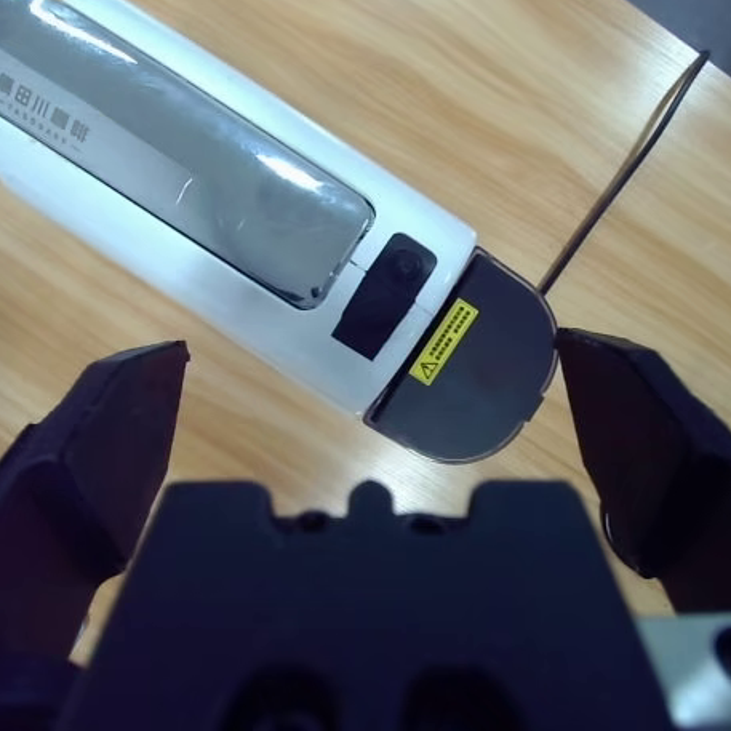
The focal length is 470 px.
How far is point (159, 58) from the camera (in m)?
0.182
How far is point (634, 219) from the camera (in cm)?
40.9
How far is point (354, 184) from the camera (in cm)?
18.6
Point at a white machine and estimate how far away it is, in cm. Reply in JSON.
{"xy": [122, 130], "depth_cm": 17.5}
